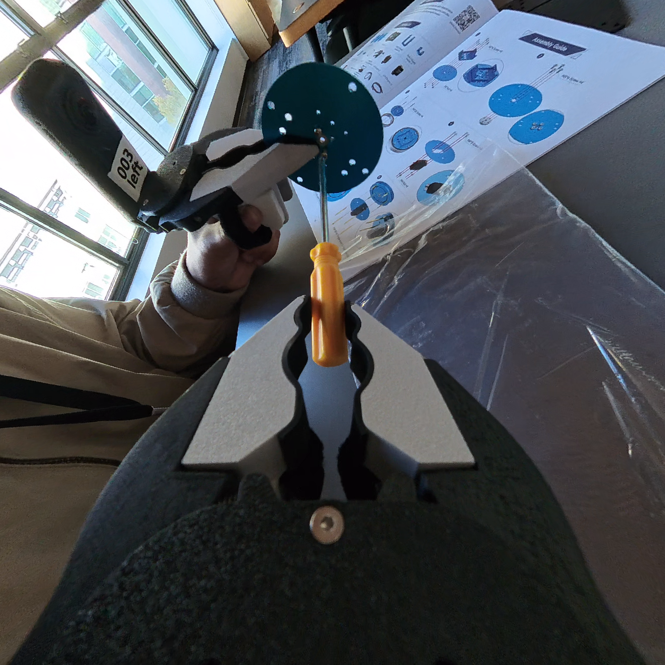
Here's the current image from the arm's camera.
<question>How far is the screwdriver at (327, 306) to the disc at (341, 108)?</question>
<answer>12.3 centimeters.</answer>
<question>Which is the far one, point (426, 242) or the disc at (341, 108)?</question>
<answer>Point (426, 242).</answer>
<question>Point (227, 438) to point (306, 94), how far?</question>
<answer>18.8 centimeters.</answer>
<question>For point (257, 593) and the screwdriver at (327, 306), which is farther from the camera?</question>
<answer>The screwdriver at (327, 306).</answer>
